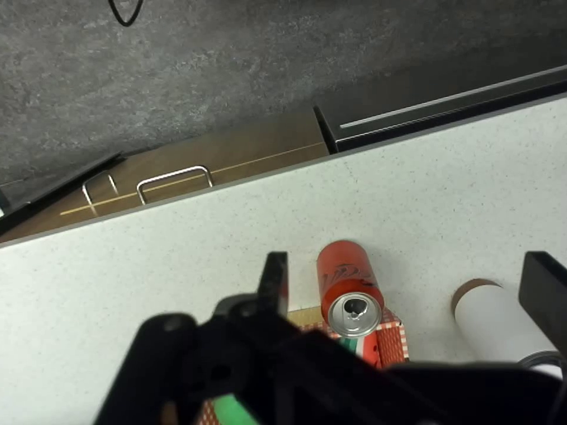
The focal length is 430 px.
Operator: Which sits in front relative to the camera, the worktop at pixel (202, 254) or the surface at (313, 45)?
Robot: the worktop at pixel (202, 254)
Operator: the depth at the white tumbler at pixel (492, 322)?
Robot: 18.4 inches
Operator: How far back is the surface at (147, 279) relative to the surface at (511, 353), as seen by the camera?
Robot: 6.0 inches
